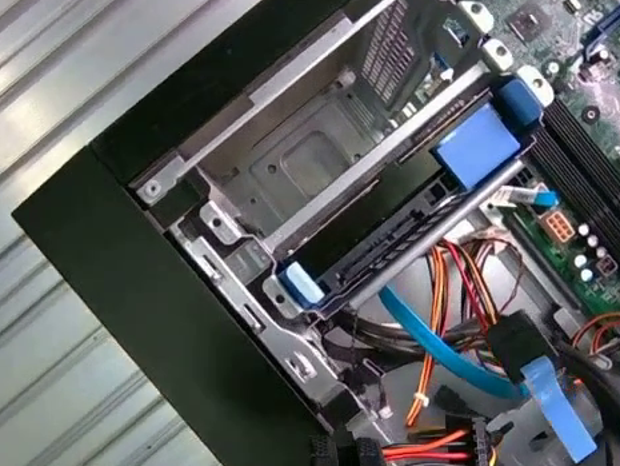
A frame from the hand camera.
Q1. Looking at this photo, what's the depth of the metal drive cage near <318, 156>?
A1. 35.0cm

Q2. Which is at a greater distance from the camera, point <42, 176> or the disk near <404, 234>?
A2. Point <42, 176>

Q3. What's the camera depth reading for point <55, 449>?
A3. 34.5cm

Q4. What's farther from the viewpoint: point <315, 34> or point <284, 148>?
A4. Point <284, 148>

